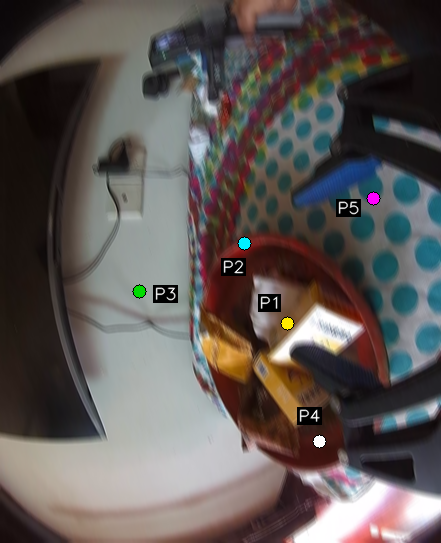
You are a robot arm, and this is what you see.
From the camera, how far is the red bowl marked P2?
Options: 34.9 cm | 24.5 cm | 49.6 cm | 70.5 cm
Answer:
24.5 cm
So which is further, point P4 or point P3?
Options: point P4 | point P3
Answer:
point P3
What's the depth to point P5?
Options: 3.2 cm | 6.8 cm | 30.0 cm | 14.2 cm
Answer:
14.2 cm
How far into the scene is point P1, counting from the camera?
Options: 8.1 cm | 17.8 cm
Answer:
17.8 cm
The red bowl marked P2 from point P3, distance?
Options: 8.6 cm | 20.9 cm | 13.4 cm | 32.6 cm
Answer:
32.6 cm
